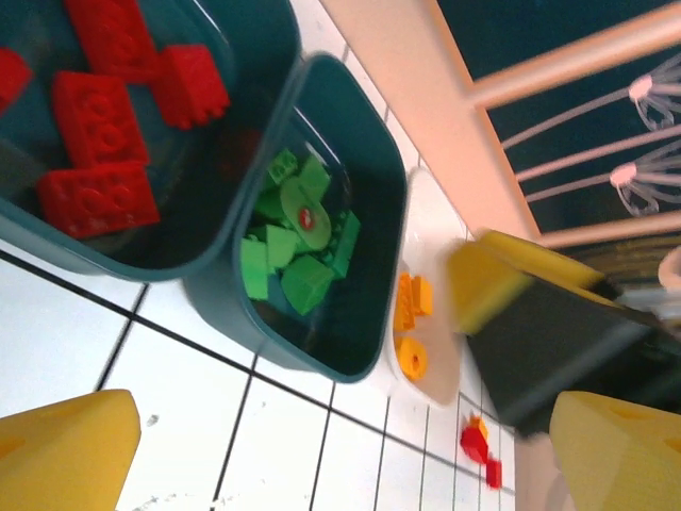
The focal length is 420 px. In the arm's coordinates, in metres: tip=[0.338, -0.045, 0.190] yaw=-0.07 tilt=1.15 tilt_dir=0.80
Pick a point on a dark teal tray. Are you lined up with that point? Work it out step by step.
Dark teal tray: pixel (251, 37)
Spot straight below the gripper: (20, 401)
Error right in the picture ≈ 0.085 m
Error up in the picture ≈ 0.260 m
Picture right, in the arm's axes = (cos(yaw), sin(yaw)) = (cos(-0.07), sin(-0.07)) = (0.998, -0.070)
Picture up, in the arm's axes = (-sin(yaw), cos(yaw)) = (0.070, 0.998)
Move = error right * picture right + error up * picture up = 0.085 * (0.998, -0.070) + 0.260 * (0.070, 0.998) = (0.103, 0.254) m
Goal = tip + move = (0.338, -0.045) + (0.103, 0.254) = (0.441, 0.209) m
Length of the move = sqrt(0.103^2 + 0.254^2) = 0.274 m
Lined up (within 0.02 m)? 0.274 >= 0.02, so no
